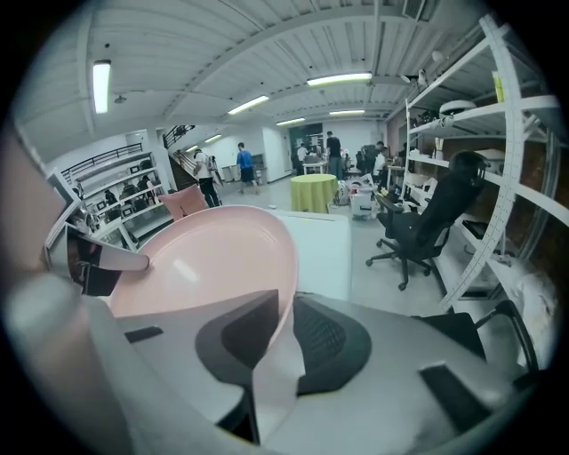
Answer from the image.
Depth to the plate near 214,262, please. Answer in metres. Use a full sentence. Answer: From where the picture was taken, the plate near 214,262 is about 0.16m away.
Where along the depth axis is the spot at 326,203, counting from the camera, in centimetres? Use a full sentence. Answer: The spot at 326,203 is at a depth of 157cm.
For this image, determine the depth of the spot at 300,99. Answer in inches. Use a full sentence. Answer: The spot at 300,99 appears at a camera distance of 133in.
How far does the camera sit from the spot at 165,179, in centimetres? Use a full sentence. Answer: The spot at 165,179 lies at roughly 282cm from the camera.
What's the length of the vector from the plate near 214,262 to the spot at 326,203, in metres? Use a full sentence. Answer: A straight line from the plate near 214,262 to the spot at 326,203 would be 1.57m long.
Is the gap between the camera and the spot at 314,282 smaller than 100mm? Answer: No.
